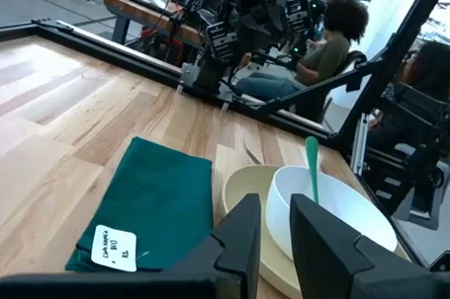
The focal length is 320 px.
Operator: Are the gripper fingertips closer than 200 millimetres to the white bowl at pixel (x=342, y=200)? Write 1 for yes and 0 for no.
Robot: 0
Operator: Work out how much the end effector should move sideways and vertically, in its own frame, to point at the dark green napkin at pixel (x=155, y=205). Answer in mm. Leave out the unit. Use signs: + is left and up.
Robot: (113, -111)
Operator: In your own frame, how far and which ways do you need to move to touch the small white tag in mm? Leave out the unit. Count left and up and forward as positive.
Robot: (127, -105, 131)
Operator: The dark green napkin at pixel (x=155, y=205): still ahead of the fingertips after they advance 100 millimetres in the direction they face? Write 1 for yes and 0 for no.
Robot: 1
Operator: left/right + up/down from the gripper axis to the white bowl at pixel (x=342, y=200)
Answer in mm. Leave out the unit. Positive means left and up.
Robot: (-115, -156)
